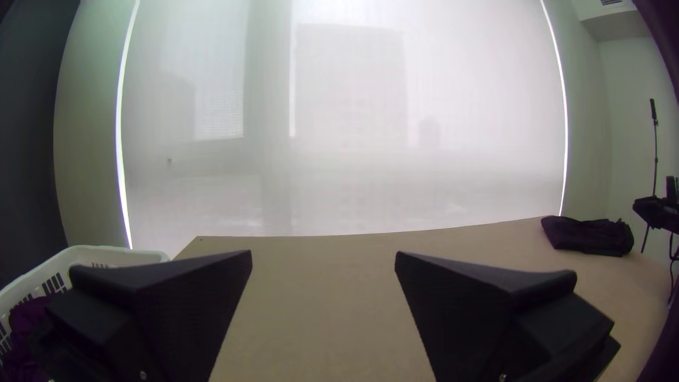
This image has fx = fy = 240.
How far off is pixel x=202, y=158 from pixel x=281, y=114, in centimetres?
Roughly 25.6 centimetres in a straight line.
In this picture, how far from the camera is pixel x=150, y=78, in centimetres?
The depth is 55.3 centimetres.
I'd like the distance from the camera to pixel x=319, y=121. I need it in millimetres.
It's roughly 634 millimetres from the lens.
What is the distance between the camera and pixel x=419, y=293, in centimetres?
Looks like 8.3 centimetres.
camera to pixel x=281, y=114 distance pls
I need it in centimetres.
It's 62.1 centimetres away.
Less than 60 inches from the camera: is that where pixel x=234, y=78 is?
Yes.
